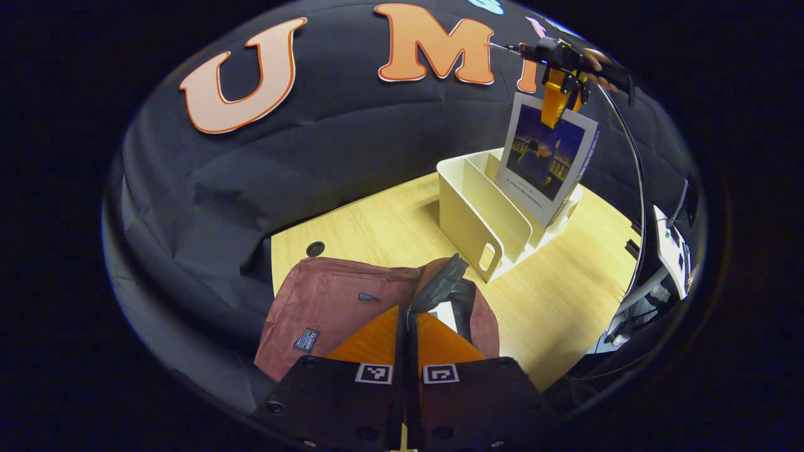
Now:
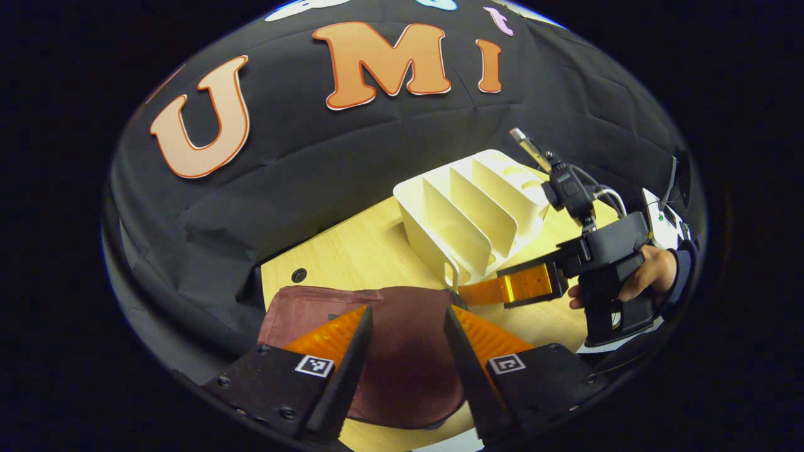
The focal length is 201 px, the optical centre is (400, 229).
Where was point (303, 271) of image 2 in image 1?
[320, 245]
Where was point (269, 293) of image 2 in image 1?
[279, 266]
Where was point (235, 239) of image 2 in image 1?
[249, 205]
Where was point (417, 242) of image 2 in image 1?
[452, 222]
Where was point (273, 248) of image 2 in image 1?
[288, 218]
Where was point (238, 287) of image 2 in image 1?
[244, 258]
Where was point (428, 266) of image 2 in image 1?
[459, 249]
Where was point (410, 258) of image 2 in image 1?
[440, 239]
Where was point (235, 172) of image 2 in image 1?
[265, 130]
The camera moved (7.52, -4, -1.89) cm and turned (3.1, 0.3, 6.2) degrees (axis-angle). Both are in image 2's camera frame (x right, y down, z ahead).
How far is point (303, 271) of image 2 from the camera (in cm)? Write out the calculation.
Match in image 1: (320, 245)
Lens distortion: too large to triangulate
Depth ≈ 54.7 cm
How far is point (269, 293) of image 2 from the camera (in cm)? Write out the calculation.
Match in image 1: (279, 266)
Lens distortion: too large to triangulate
Depth ≈ 50.1 cm
